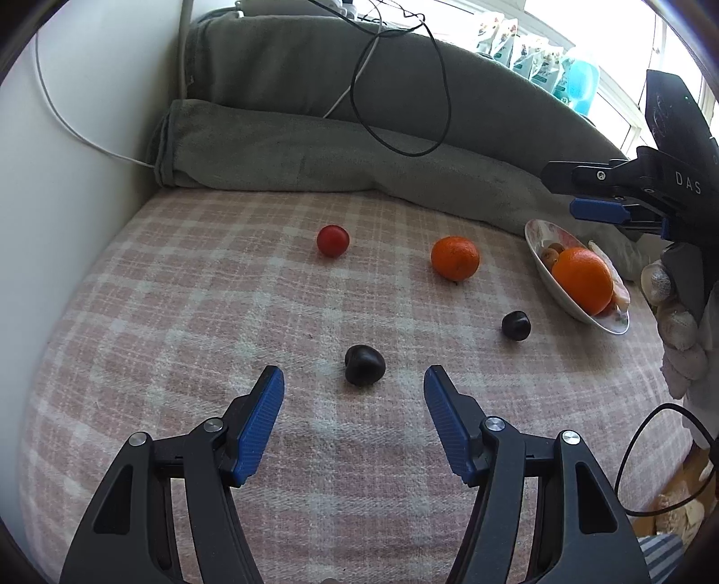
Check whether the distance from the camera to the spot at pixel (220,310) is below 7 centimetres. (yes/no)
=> No.
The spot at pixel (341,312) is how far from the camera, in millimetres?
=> Roughly 183 millimetres.
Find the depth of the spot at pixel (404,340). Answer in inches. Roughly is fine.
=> Roughly 7 inches.
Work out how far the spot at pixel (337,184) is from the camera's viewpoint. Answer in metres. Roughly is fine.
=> Roughly 0.27 metres.
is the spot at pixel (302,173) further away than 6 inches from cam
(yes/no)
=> Yes.
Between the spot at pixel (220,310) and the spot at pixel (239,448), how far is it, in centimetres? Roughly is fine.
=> Roughly 12 centimetres.
